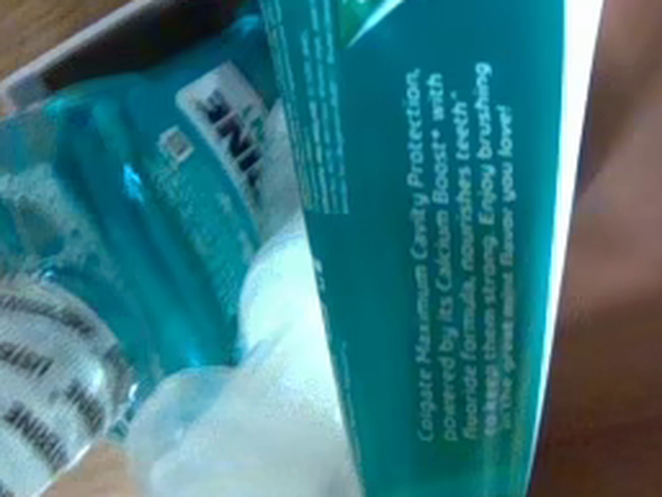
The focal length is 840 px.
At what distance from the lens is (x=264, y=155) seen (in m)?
0.18

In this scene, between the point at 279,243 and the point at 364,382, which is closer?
the point at 364,382

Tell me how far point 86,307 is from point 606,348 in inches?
7.28

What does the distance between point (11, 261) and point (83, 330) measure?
0.96 inches

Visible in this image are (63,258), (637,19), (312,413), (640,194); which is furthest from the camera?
(640,194)

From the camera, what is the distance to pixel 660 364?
266mm

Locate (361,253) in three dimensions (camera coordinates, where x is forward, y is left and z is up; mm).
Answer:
(56, -2, 0)

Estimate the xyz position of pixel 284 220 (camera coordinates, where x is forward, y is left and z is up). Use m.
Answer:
(0.172, 0.009, 0.006)

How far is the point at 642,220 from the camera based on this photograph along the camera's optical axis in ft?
0.81

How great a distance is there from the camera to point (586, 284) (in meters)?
0.26

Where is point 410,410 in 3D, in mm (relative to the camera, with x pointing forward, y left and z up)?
(61, -6, -12)

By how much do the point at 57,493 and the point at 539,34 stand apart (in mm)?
449

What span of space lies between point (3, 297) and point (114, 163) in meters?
0.03

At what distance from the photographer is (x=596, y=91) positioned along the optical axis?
0.769 feet

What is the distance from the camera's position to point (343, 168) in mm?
54

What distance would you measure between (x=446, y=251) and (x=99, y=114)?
0.12 m

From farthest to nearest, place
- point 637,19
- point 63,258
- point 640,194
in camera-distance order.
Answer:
point 640,194
point 637,19
point 63,258

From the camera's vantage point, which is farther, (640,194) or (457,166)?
(640,194)

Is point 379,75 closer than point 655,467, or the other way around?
point 379,75

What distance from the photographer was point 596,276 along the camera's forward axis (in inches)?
10.30

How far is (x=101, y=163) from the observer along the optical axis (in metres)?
0.15

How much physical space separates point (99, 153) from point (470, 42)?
115mm

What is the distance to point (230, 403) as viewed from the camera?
0.377ft
